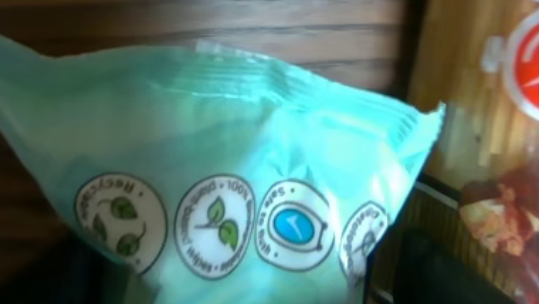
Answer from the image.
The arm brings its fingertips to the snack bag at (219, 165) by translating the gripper 0.002 meters to the left, 0.030 meters up and 0.011 meters back.
